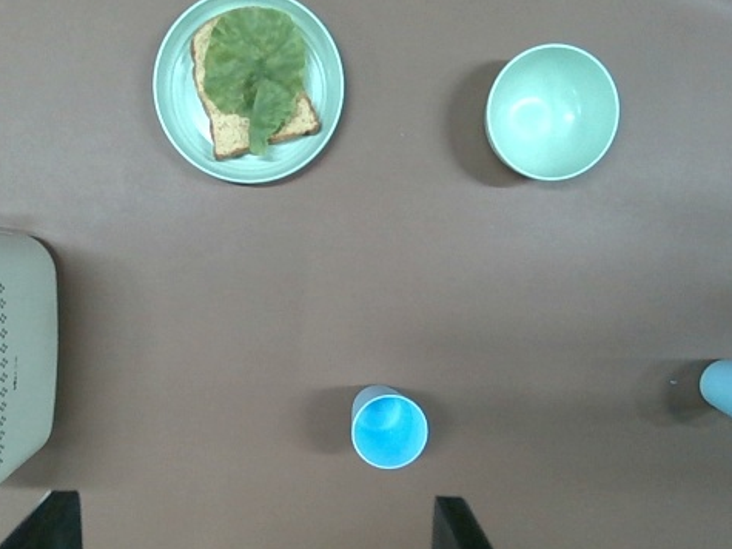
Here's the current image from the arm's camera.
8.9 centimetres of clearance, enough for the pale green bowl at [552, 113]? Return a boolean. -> False
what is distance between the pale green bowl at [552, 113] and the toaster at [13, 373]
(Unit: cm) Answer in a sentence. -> The distance from the pale green bowl at [552, 113] to the toaster at [13, 373] is 61.0 centimetres.
